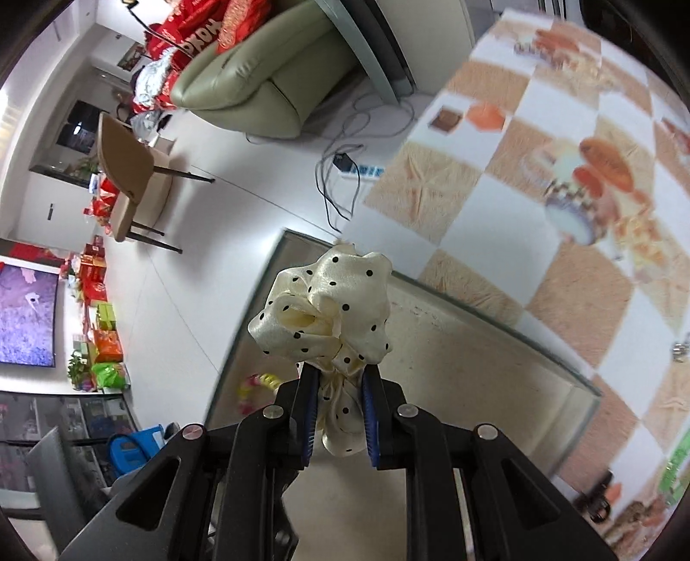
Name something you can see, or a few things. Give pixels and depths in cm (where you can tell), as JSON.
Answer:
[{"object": "chair", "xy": [130, 181], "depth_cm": 88.5}, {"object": "cream polka-dot scrunchie", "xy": [328, 311], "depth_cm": 9.9}, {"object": "tray", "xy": [453, 367], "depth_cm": 13.7}, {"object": "bracelet", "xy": [258, 381]}, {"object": "checkered tablecloth", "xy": [539, 173], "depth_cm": 12.3}]

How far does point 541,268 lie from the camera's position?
0.12 meters

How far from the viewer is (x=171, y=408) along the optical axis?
1.25 meters

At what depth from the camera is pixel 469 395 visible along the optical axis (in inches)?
5.12

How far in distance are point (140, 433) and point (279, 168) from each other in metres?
1.79

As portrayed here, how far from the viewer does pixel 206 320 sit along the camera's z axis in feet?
3.69

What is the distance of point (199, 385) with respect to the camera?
1.12 metres

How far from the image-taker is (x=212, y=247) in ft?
3.86

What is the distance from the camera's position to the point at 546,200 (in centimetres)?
12.2

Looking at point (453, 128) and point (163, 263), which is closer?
point (453, 128)

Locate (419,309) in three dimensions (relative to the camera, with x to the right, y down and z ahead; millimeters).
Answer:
(48, 8, 152)

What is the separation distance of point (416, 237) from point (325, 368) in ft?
0.34

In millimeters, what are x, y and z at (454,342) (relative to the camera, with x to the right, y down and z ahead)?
(66, 27, 139)

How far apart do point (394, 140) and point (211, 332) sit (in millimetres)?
1089

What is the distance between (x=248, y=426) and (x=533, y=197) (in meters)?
0.19

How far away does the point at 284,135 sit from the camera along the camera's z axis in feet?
2.74

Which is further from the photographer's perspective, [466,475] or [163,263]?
[163,263]

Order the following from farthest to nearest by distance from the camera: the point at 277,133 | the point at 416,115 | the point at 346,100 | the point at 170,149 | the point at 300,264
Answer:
1. the point at 170,149
2. the point at 346,100
3. the point at 277,133
4. the point at 416,115
5. the point at 300,264
